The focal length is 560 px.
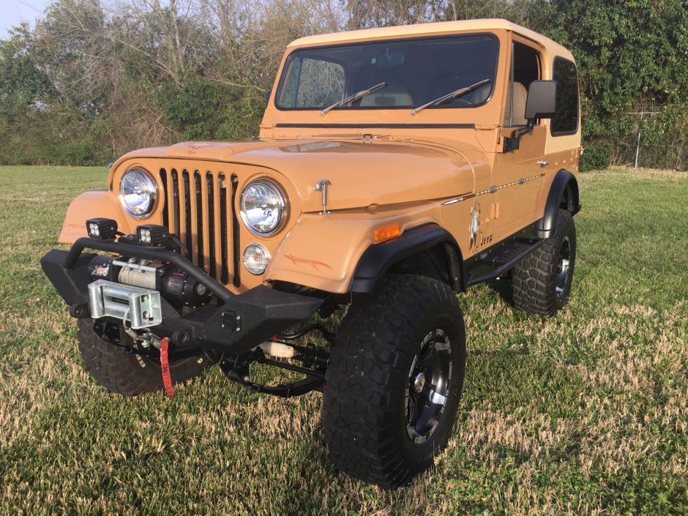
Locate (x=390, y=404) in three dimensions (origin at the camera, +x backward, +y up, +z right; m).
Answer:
(-2.12, -0.56, 0.18)

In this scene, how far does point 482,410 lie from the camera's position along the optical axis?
297 cm

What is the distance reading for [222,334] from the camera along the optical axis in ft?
6.64

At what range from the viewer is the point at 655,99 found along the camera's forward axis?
16.5 m

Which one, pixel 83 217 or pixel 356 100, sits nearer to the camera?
pixel 83 217

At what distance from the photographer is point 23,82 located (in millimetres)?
27797

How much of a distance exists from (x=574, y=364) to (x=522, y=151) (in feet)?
4.65

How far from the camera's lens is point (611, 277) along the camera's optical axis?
541cm

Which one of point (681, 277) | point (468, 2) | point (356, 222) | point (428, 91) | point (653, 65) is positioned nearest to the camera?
point (356, 222)

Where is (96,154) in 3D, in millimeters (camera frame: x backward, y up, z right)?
(-24688, 4604, -10943)

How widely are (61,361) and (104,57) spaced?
2627cm

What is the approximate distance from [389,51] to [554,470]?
2.59 meters

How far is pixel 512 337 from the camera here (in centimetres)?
405

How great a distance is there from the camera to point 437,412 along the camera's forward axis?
262 cm

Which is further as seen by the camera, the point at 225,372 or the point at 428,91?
the point at 428,91

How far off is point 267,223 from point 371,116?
155cm

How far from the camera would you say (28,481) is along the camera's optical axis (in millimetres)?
2424

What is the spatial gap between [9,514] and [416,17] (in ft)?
69.5

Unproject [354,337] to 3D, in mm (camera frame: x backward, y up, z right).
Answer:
(-2176, -309, 41)

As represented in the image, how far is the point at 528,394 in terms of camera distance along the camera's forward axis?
124 inches

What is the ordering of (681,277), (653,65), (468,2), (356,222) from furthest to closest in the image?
(468,2), (653,65), (681,277), (356,222)

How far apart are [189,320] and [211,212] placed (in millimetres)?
518
